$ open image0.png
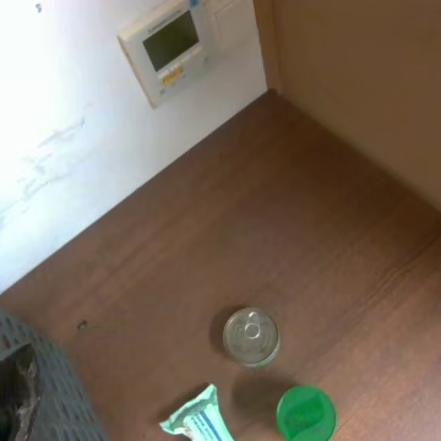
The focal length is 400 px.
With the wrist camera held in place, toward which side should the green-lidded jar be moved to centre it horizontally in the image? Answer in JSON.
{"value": "left"}
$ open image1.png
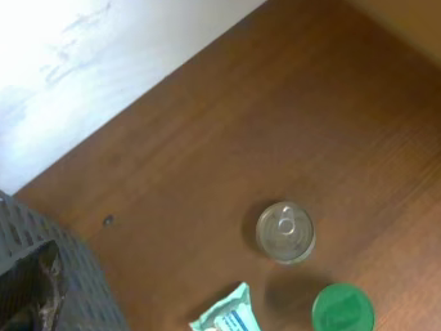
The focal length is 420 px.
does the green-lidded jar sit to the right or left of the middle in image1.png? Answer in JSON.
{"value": "right"}
